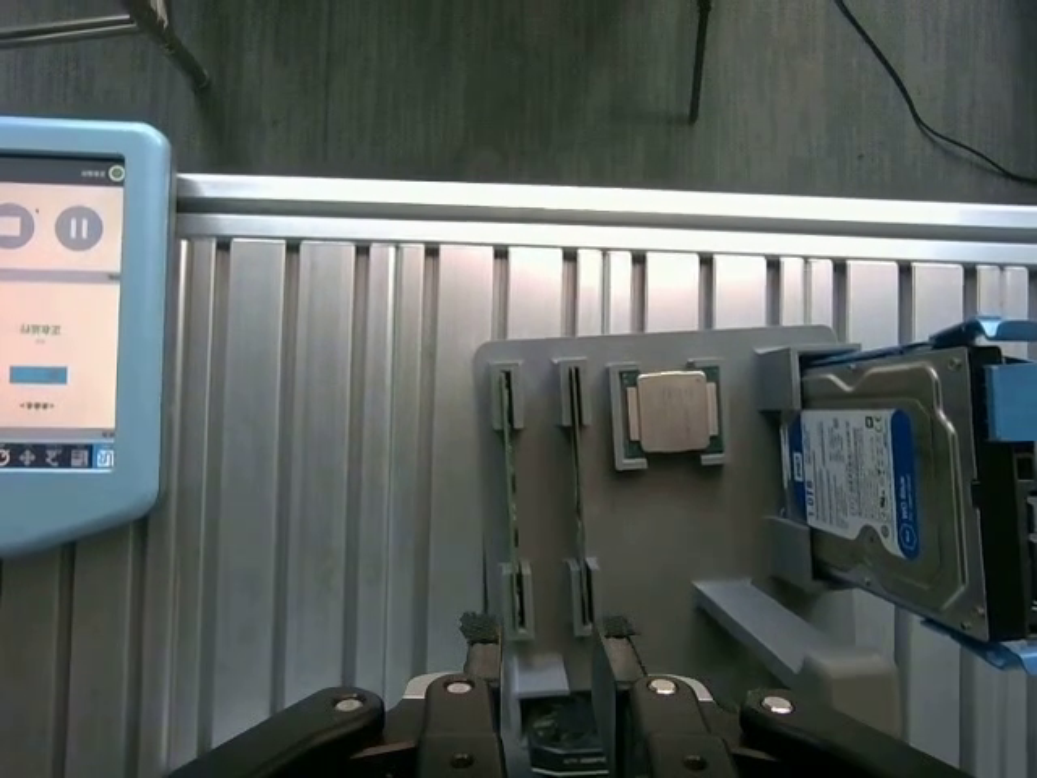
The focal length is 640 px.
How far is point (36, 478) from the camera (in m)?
0.324
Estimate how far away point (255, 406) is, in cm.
36.0
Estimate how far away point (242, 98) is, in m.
1.211
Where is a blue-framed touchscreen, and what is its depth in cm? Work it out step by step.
Pixel: (85, 185)
Opposite edges: (86, 122), (86, 534)
Size in pixels = 534 - 122 = 412 px
Physical size ≈ 21.5 cm
Depth = focal length × physical size / size in pixels = 640 × 21.5 / 412 = 33.4 cm
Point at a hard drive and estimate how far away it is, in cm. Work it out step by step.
Pixel: (909, 487)
Opposite edges: (907, 347), (907, 608)
Size in pixels = 608 - 347 = 261 px
Physical size ≈ 10.4 cm
Depth = focal length × physical size / size in pixels = 640 × 10.4 / 261 = 25.5 cm
